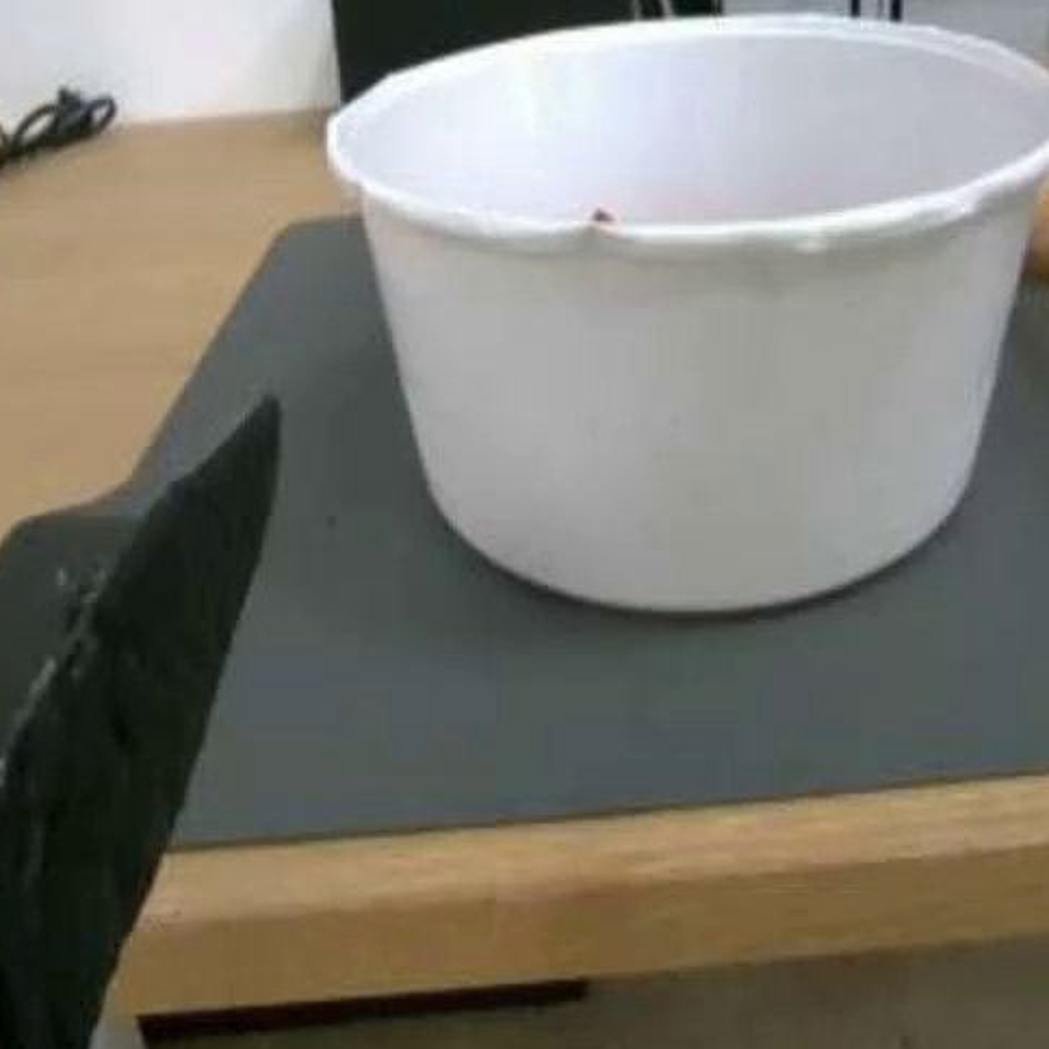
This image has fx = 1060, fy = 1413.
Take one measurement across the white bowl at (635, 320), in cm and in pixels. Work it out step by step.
True size ≈ 17.3 cm
Opposite edges: (395, 345), (1014, 283)
Apparent size = sqrt((1014 - 395)^2 + (345 - 283)^2) = 622 px
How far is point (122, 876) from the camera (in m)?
0.09
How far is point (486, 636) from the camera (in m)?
0.32
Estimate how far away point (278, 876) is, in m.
0.25
